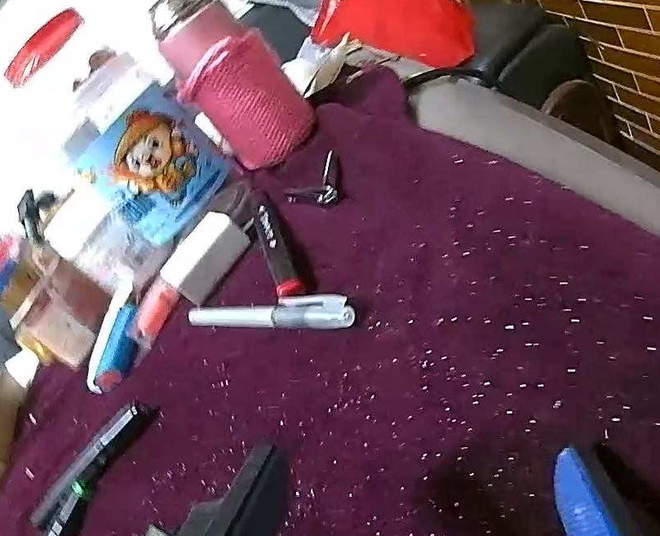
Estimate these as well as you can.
Is the distance from the camera to pixel 314,0 greater than the distance to pixel 633,290?
Yes

Estimate depth: pixel 259,531.
3.5 in

Depth check: which is nearer the camera, pixel 195,220 or pixel 505,498?
Pixel 505,498

Estimate the camera's range to pixel 290,259.
10.0 in

